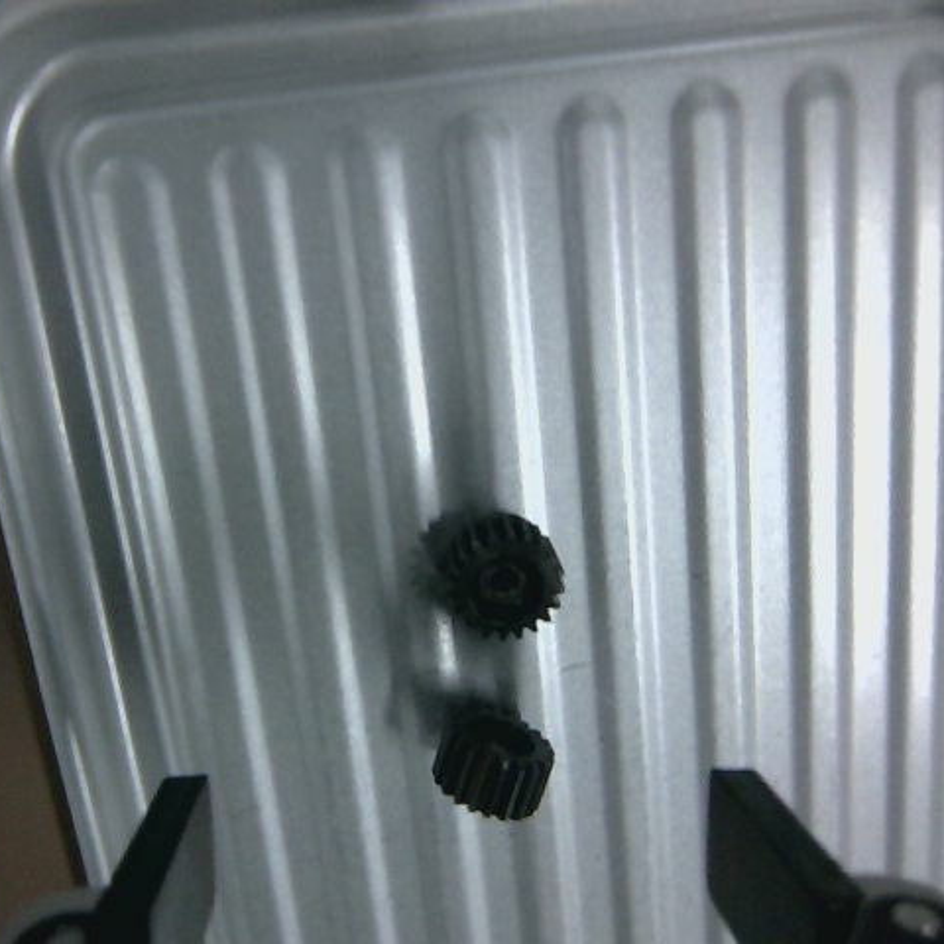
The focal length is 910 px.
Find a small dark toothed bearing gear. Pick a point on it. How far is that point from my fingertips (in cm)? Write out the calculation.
Where the fingertips would meet: at (454, 801), depth ≈ 16.0 cm
Small dark toothed bearing gear: at (494, 762), depth ≈ 17.3 cm
Forward = object depth − fingertip depth = 17.3 − 16.0 = 1.3 cm
Right of the fingertips ≈ 0.8 cm
Down from the fingertips ≈ -0.3 cm
Total distance = √(forward² + right² + down²) = √(1.3² + 0.8² + (-0.3)²) = 1.6 cm
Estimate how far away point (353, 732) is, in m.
0.187
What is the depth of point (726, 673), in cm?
18.8
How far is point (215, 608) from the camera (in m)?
0.178
